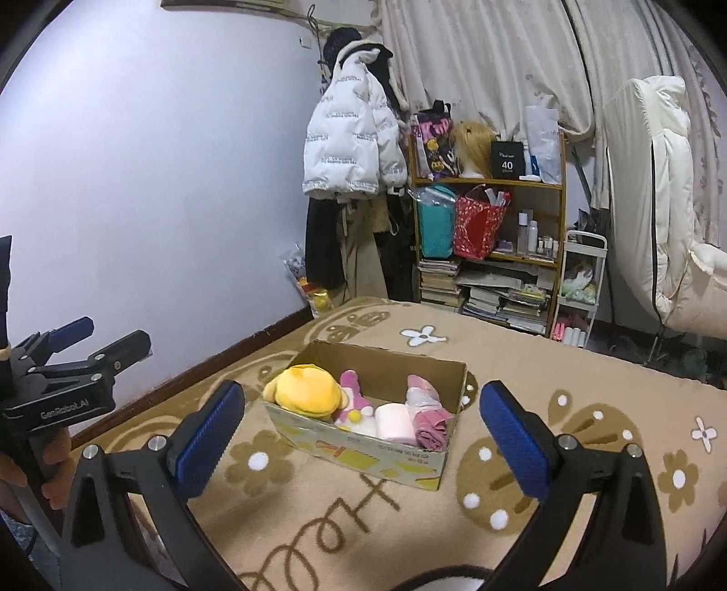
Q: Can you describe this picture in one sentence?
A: A gripper's jaws frame a box of soft, colourful items on a tan flowered surface, with another gripper held at the left and coats and a cluttered shelf behind.
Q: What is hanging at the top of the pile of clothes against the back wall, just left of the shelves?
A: A white puffy jacket and a dark hat
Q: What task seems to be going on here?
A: Someone seems to be using hand-held grippers to put soft items into a box or take them out.
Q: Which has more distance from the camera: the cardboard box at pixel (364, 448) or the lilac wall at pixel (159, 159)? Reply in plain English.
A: The lilac wall, by depth.
